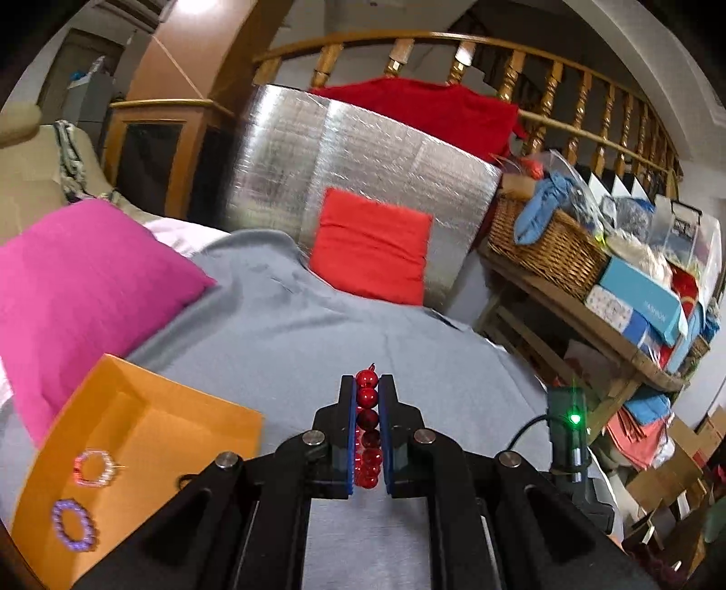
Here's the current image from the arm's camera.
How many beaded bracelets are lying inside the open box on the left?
Two bracelets
please estimate depth for the spot at x=346, y=222
A rough figure will do.
90cm
distance camera the spot at x=308, y=444
A rough figure will do.
8cm
The grey-covered bed located at x=282, y=344 or the orange box located at x=150, y=408: which one is nearer the camera?
the orange box
How much distance separates the camera from the spot at x=537, y=466? A rough figure will do.
35cm
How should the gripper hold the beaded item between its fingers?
Hold it gently but securely so the beads don't slip out or the string doesn't snap.
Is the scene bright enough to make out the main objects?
Yes, the room is well lit and the main objects are easy to make out.
